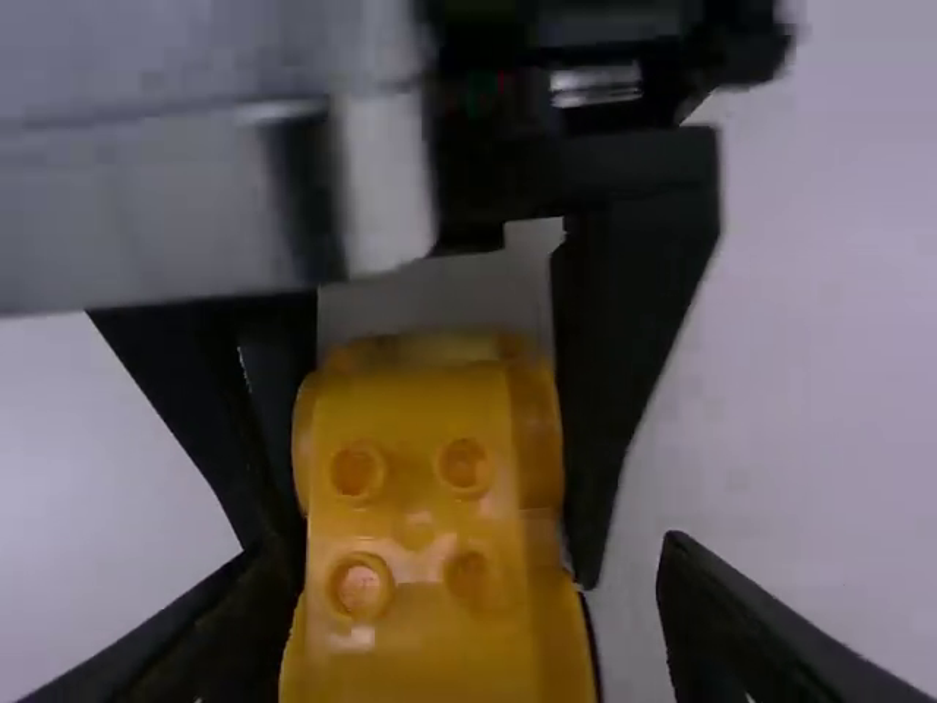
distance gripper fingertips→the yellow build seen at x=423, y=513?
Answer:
Approximately 1.4 centimetres.
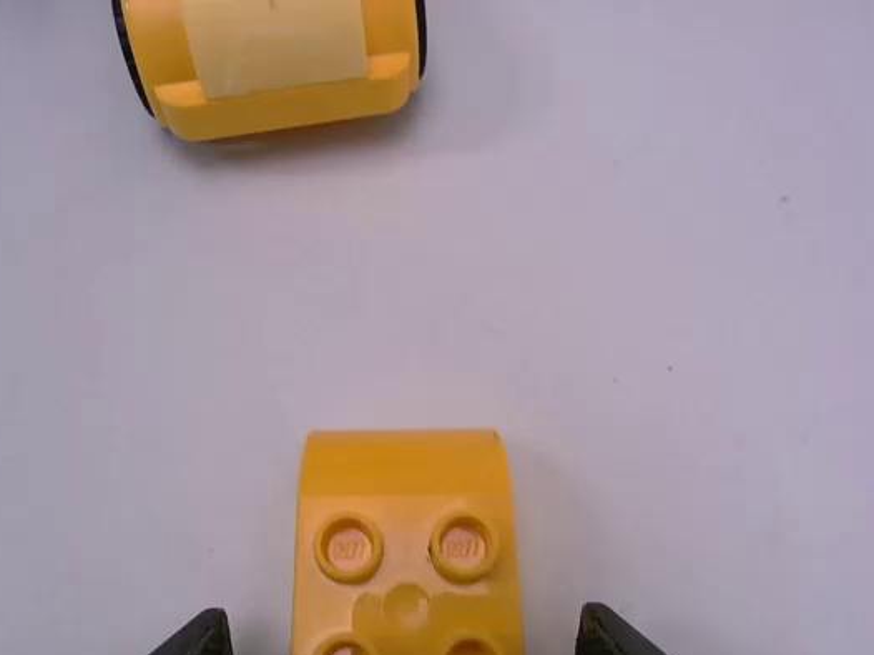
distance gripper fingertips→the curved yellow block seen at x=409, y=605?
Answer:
Approximately 1.3 centimetres.
